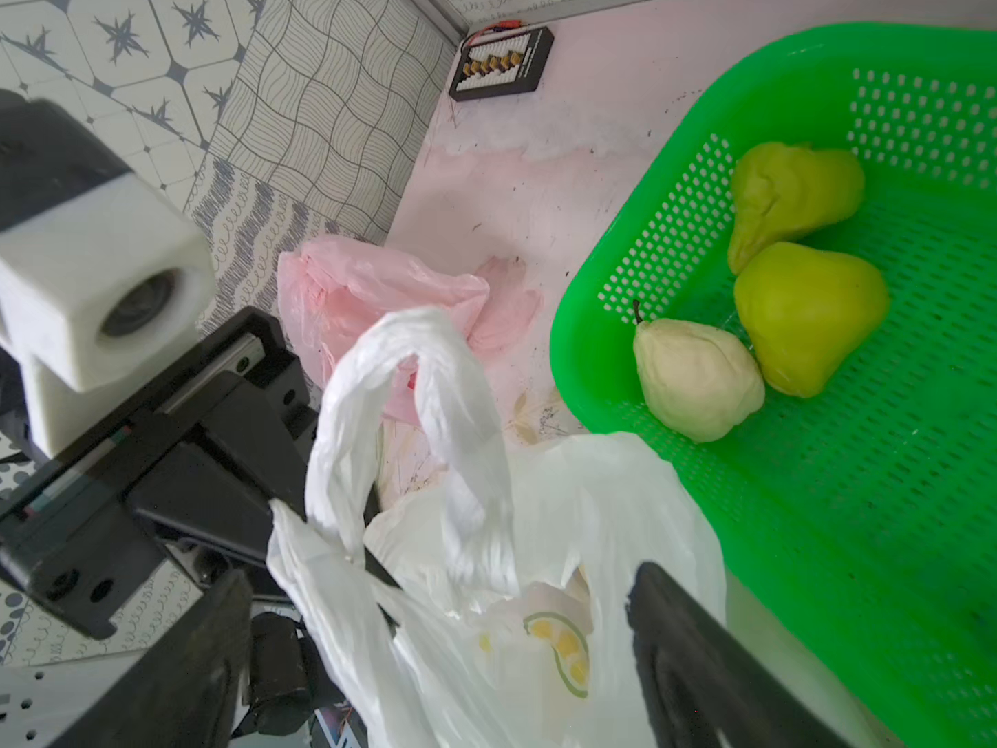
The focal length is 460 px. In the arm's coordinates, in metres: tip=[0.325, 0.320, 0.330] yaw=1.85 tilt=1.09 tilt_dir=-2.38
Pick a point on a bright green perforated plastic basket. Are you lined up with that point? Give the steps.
Bright green perforated plastic basket: at (901, 502)
Going straight down, the gripper lands at: (750, 575)
Error right in the picture ≈ 0.084 m
Error up in the picture ≈ 0.036 m
Picture right, in the arm's axes = (cos(yaw), sin(yaw)) = (cos(1.85), sin(1.85)) = (-0.276, 0.961)
Picture up, in the arm's axes = (-sin(yaw), cos(yaw)) = (-0.961, -0.276)
Move = error right × picture right + error up × picture up = 0.084 × (-0.276, 0.961) + 0.036 × (-0.961, -0.276) = (-0.058, 0.071) m
Goal = tip + move = (0.325, 0.320) + (-0.058, 0.071) = (0.267, 0.391) m
Distance to move = √((-0.058)² + 0.071²) = 0.092 m
Lined up (within 0.02 m)? 0.092 ≥ 0.02, so no
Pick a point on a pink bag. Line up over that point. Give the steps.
Pink bag: at (346, 281)
Going straight down, the gripper lands at: (750, 575)
Error right in the picture ≈ -0.249 m
Error up in the picture ≈ 0.234 m
Picture right, in the arm's axes = (cos(yaw), sin(yaw)) = (cos(1.85), sin(1.85)) = (-0.276, 0.961)
Picture up, in the arm's axes = (-sin(yaw), cos(yaw)) = (-0.961, -0.276)
Move = error right × picture right + error up × picture up = -0.249 × (-0.276, 0.961) + 0.234 × (-0.961, -0.276) = (-0.156, -0.304) m
Goal = tip + move = (0.325, 0.320) + (-0.156, -0.304) = (0.169, 0.016) m
Distance to move = √((-0.156)² + (-0.304)²) = 0.342 m
Lined up before moving (within 0.02 m)? 0.342 ≥ 0.02, so no
